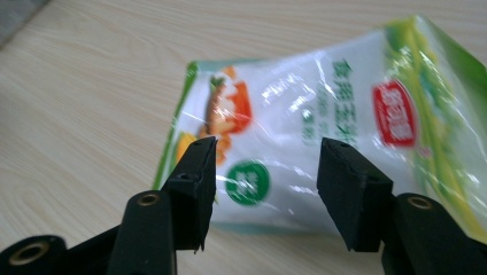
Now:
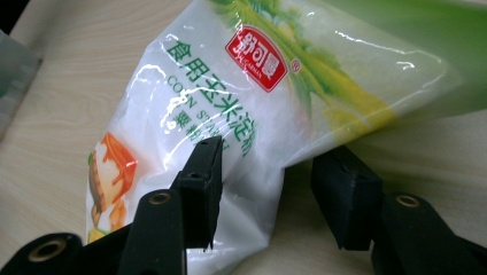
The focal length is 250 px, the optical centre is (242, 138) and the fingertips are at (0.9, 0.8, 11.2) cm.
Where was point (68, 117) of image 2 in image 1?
[103, 46]
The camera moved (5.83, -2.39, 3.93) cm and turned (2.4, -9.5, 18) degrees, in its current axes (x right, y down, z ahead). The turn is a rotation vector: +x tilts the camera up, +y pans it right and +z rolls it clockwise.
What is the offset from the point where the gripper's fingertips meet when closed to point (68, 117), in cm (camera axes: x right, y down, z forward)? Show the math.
Same point in image 1: (103, 46)
Lens distortion: small
Without the rotation = (103, 46) rotated by (-2.4, 9.5, -18) degrees = (136, 101)
Disparity in x = 136 − 68 = 68 px
Pixels from centre = 136 − 242 = -106 px
Depth = (focal length × move right − pixels from centre × move ahead) ÷ disparity = (250 × 5.83 − (-106) × 3.93) ÷ 68 = (1457.5 − (-416.58)) ÷ 68 = 1874.08 ÷ 68 = 27.6 cm
Right of the camera ≈ -19.4 cm
Down from the camera ≈ -2.3 cm
From the fingertips = (right, down, depth) − fingertips = (-19.4, -2.3, 27.6) − (0.9, 0.8, 11.2) = (-20.3, -3.1, 16.4) cm
If I closed now, would that point be between the fingertips? no
